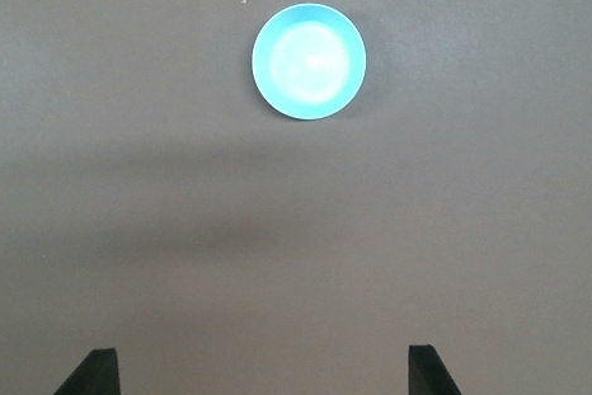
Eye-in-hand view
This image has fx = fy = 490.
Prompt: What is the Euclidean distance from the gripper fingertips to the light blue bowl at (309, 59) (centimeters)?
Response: 43.2 cm

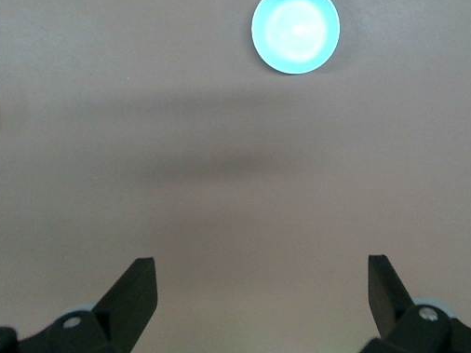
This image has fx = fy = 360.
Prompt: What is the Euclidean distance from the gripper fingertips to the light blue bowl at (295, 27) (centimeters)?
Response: 41.6 cm

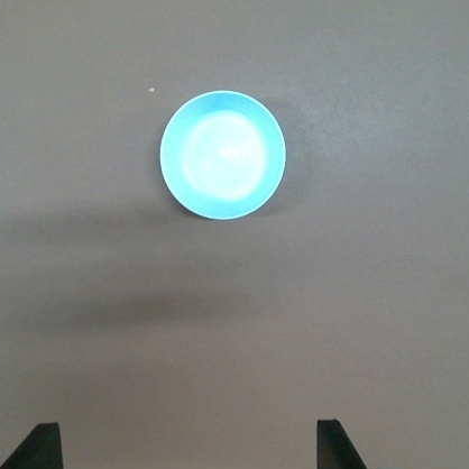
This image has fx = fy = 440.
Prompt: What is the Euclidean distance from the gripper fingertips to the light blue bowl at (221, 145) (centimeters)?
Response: 34.0 cm

